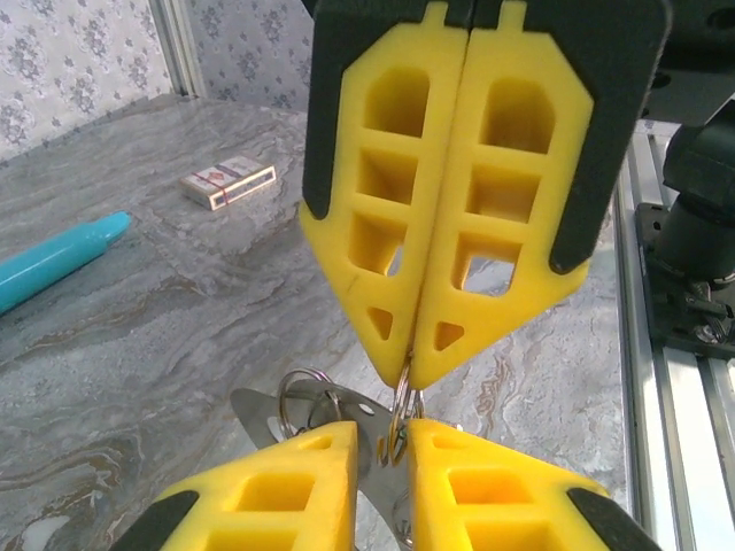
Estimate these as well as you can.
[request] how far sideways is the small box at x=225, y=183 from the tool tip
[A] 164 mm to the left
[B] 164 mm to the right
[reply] [A] 164 mm to the left
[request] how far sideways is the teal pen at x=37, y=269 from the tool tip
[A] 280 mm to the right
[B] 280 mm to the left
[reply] [B] 280 mm to the left
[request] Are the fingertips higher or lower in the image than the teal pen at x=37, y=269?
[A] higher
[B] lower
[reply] [B] lower
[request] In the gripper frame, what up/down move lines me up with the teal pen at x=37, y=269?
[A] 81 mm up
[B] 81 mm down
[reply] [B] 81 mm down
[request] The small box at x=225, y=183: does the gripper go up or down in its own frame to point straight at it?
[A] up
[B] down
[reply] [B] down
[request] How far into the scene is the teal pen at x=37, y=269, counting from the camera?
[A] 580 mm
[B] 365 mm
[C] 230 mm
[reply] [B] 365 mm
